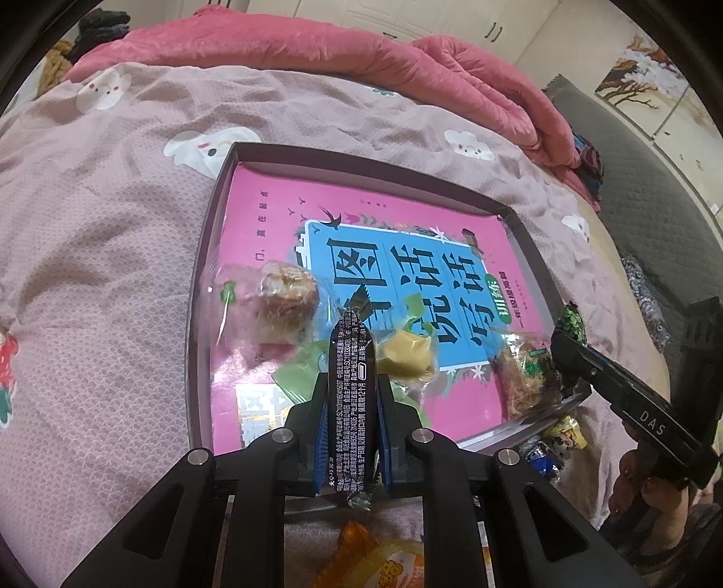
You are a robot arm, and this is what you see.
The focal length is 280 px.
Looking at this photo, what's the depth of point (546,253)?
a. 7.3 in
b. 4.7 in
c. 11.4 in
c
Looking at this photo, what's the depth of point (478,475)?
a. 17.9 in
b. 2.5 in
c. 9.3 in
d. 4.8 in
b
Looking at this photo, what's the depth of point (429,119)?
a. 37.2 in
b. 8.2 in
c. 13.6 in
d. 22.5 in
c
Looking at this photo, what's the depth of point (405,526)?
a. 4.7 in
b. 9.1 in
a
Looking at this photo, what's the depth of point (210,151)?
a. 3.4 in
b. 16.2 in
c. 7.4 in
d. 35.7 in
c
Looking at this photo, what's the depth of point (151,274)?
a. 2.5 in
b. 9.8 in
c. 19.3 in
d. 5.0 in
d
